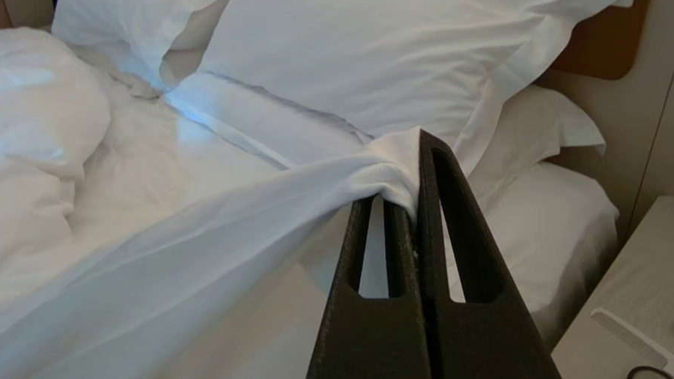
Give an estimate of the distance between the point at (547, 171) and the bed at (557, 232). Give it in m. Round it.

roughly 0.16 m

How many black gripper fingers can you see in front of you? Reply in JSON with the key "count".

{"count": 2}

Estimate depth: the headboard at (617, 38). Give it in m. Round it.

roughly 0.78 m

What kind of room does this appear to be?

A bedroom or hotel room

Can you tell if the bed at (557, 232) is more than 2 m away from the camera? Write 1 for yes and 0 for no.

0

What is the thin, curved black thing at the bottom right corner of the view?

It looks like a piece of black cable or cord, though only part of it is visible.

